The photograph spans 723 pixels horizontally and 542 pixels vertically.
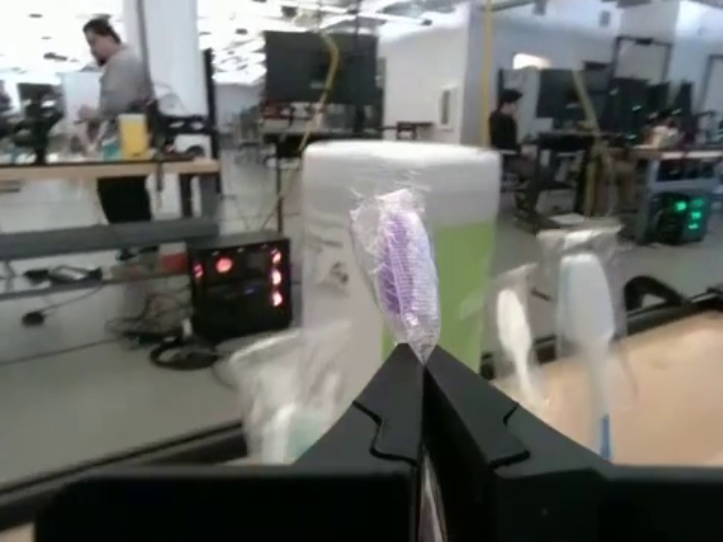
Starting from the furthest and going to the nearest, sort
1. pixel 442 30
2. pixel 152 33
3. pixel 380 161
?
pixel 442 30 → pixel 152 33 → pixel 380 161

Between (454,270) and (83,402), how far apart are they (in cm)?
210.5

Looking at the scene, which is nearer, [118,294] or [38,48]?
[118,294]

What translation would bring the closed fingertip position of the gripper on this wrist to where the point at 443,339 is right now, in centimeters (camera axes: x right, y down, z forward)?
(3.0, 1.5, 13.9)

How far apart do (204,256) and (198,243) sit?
129mm

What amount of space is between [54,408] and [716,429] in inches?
84.11

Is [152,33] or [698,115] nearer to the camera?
[152,33]

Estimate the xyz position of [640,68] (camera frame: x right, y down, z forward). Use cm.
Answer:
(269.1, -195.0, 462.1)

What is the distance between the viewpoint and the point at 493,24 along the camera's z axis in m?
5.014

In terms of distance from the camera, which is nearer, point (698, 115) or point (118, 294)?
point (118, 294)

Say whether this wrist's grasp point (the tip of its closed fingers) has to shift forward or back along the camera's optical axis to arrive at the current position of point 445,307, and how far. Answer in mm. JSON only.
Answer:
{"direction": "forward", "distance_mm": 133}

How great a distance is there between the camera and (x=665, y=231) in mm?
4250

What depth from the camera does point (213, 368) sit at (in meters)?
2.204

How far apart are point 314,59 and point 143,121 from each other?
2.982 ft

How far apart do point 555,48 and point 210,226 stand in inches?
162.77

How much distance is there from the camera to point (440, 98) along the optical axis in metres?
5.533

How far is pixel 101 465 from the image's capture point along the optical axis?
0.299 metres

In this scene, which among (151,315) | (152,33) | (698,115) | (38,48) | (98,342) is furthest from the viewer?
(698,115)

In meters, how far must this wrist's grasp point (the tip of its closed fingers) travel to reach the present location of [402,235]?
0.029

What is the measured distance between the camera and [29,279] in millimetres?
2550

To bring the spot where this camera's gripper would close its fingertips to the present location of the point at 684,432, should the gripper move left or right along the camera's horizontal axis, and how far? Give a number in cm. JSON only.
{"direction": "right", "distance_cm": 24.1}

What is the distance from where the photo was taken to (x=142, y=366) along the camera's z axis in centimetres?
219.3

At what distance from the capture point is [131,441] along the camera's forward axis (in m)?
1.701

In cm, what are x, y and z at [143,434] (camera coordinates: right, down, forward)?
(-77.4, 58.2, 173.8)

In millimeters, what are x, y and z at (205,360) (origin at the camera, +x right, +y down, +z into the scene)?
(-717, 413, 2256)

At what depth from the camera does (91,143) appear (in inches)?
92.31

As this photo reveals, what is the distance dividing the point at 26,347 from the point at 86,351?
31.5 centimetres
